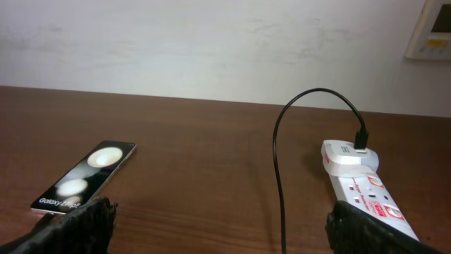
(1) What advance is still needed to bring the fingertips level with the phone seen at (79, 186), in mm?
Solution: ~191 millimetres
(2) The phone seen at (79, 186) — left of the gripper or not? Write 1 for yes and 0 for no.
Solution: 1
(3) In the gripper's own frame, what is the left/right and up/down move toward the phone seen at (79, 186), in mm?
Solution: left 211 millimetres; down 146 millimetres
